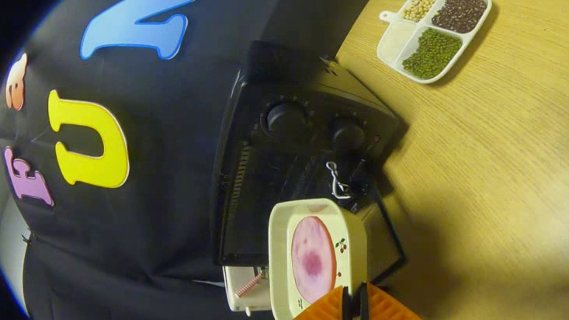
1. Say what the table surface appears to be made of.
Wood
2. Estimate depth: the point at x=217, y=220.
321 mm.
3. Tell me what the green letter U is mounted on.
The U is yellow, not green; it's on black material.
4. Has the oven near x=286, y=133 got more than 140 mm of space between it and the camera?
Yes.
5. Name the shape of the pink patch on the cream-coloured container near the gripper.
Oval
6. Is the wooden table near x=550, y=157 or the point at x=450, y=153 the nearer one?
The wooden table near x=550, y=157.
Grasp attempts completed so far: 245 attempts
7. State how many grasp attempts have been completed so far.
So far, 245 grasp attempts have been completed.
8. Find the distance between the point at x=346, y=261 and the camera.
134 mm.
